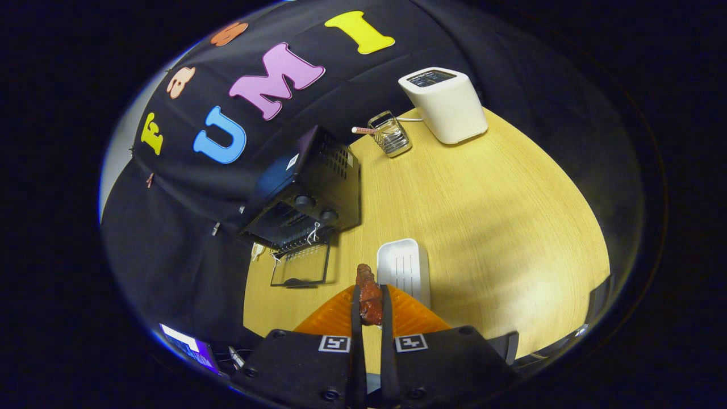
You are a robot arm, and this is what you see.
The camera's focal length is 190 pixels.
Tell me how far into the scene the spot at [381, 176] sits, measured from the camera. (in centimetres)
approximately 48.1 cm

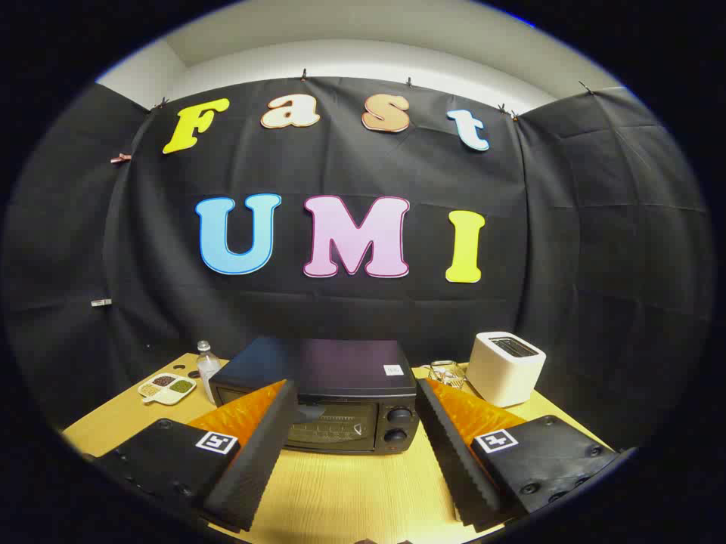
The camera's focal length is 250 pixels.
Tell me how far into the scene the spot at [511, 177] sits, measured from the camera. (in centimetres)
approximately 93.0 cm

